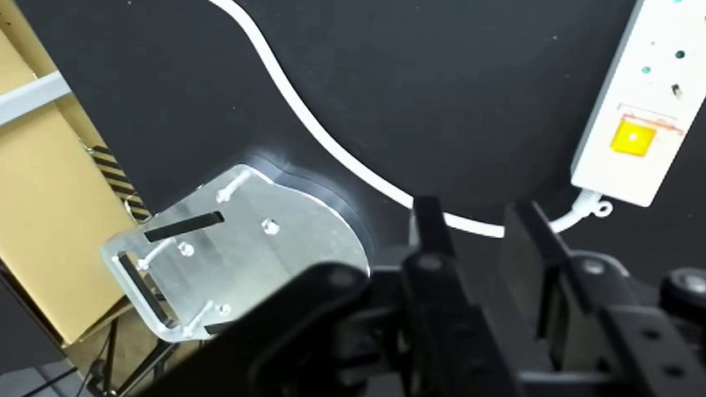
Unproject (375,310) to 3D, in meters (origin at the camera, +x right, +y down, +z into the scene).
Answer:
(0.004, 0.022, 0.121)

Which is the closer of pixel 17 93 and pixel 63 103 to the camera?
pixel 17 93

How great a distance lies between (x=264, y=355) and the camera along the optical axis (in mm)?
99

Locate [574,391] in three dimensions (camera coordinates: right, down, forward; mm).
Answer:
(34, 29, 95)

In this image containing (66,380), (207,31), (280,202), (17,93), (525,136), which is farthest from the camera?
(66,380)

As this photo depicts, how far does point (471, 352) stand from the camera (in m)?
0.094

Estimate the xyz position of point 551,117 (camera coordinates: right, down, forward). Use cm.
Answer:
(13.3, -5.4, 40.8)

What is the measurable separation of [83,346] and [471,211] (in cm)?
162.0

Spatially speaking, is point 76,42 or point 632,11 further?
point 76,42

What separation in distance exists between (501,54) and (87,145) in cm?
117.3

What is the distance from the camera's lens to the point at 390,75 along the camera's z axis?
1.420ft

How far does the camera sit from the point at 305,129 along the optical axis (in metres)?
0.484

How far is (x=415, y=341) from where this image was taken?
0.105m

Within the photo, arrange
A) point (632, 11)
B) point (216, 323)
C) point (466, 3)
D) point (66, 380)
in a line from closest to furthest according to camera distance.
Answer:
point (632, 11), point (466, 3), point (216, 323), point (66, 380)

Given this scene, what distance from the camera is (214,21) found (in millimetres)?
461

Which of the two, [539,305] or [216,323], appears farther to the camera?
[216,323]

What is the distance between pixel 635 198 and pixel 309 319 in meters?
0.323

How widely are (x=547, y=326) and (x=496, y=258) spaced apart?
348 mm

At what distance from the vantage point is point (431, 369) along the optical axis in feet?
0.303

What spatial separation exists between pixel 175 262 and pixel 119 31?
0.216 metres

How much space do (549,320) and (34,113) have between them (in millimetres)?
1336

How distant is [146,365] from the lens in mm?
1539

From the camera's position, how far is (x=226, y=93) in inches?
19.35
